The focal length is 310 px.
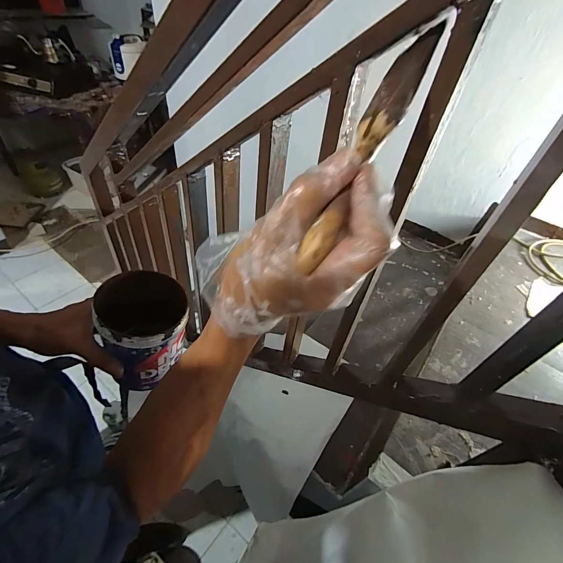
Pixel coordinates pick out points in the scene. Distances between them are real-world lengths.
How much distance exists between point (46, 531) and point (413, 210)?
120.8cm

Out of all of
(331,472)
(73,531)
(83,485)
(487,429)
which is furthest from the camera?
(331,472)

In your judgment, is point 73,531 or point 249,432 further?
point 249,432

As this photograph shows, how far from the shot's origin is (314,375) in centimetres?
51.4

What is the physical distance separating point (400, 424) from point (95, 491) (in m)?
0.43

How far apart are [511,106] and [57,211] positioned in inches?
110.41

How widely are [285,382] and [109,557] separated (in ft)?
1.56

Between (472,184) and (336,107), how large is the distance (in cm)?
93.3

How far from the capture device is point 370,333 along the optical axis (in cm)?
84.0

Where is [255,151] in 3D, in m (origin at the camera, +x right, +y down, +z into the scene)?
(-0.034, -0.166, 0.397)

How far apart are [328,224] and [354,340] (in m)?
0.69

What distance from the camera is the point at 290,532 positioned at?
1.414 feet

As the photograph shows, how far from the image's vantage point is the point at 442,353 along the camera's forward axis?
0.61 m

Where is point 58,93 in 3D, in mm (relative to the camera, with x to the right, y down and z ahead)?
(-1406, -1186, 1952)

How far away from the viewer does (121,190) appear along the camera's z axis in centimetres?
64.8

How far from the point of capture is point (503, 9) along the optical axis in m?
0.76

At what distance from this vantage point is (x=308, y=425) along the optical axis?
0.64 m

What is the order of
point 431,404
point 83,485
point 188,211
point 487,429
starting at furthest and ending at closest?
point 188,211 > point 431,404 > point 487,429 > point 83,485

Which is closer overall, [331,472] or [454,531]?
[454,531]

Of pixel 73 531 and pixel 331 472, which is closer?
pixel 73 531

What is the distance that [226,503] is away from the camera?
4.022 feet

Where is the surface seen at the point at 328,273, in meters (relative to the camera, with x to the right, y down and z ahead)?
(0.028, -0.005, 0.185)

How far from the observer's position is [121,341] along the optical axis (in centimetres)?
35.1
